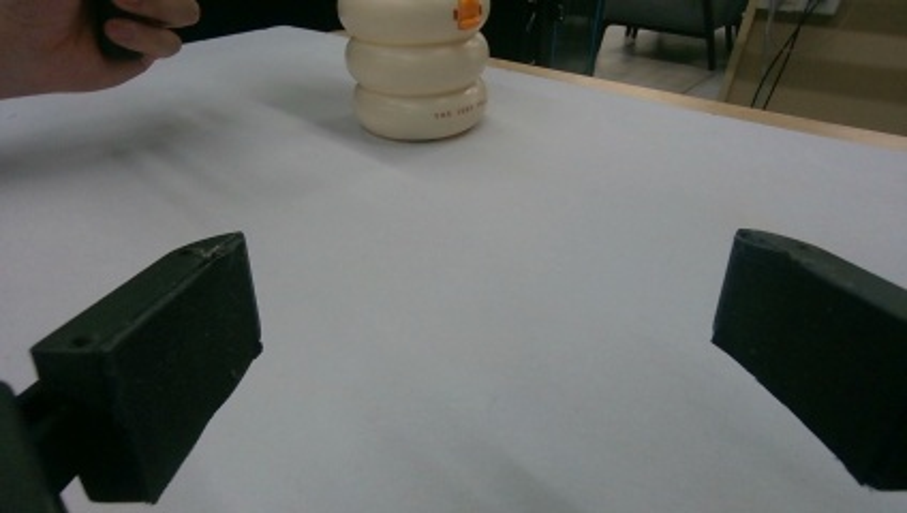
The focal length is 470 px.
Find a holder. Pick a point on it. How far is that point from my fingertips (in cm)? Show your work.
Where the fingertips would meet: at (489, 283), depth ≈ 11.2 cm
Holder: at (420, 69), depth ≈ 30.3 cm
Forward = object depth - fingertip depth = 30.3 - 11.2 = 19.1 cm
Right of the fingertips ≈ -3.0 cm
Down from the fingertips ≈ -12.8 cm
Distance = √(forward² + right² + down²) = √(19.1² + (-3.0)² + (-12.8)²) = 23.2 cm
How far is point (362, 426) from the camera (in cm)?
15.4
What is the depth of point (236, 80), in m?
0.47
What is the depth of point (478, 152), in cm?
32.3
